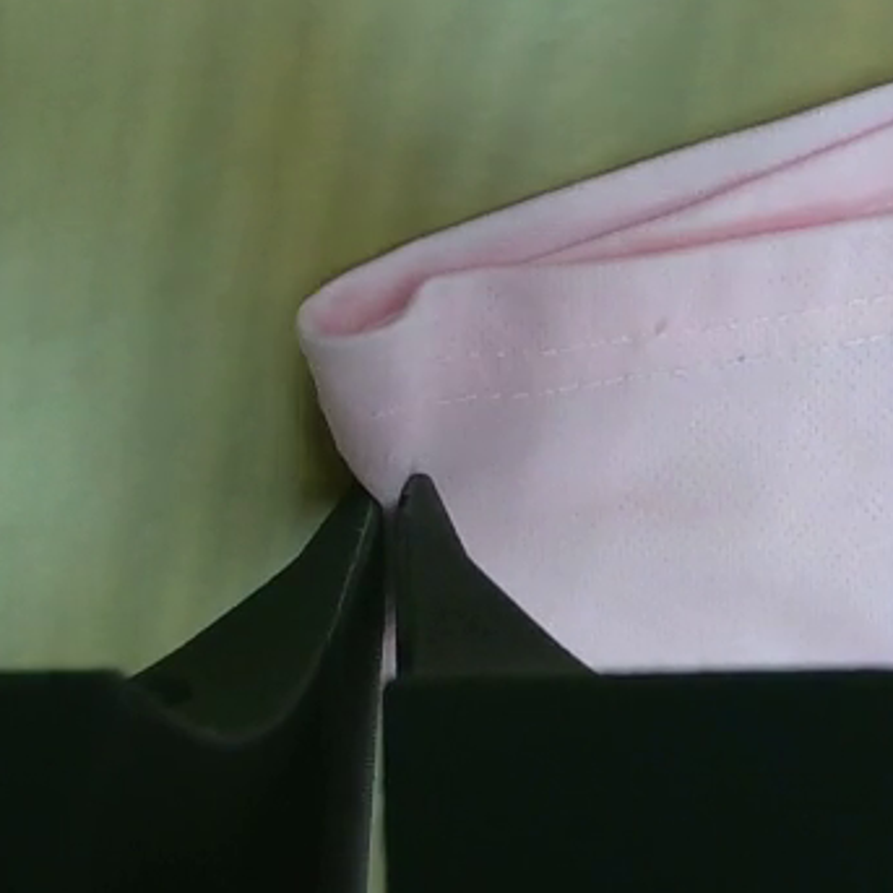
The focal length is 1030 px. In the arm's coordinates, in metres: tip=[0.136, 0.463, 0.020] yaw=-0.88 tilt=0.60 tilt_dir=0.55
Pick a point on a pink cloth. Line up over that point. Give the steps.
Pink cloth: pixel (878, 376)
Spot straight below the gripper: (388, 485)
Error right in the picture ≈ 0.075 m
Error up in the picture ≈ 0.014 m
Picture right, in the arm's axes = (cos(yaw), sin(yaw)) = (cos(-0.88), sin(-0.88)) = (0.637, -0.771)
Picture up, in the arm's axes = (-sin(yaw), cos(yaw)) = (0.771, 0.637)
Move = error right × picture right + error up × picture up = 0.075 × (0.637, -0.771) + 0.014 × (0.771, 0.637) = (0.059, -0.049) m
Target = tip + move = (0.136, 0.463) + (0.059, -0.049) = (0.195, 0.414) m
Distance to move = √(0.059² + (-0.049)²) = 0.077 m
Already lined up (within 0.02 m)? 0.077 ≥ 0.02, so no
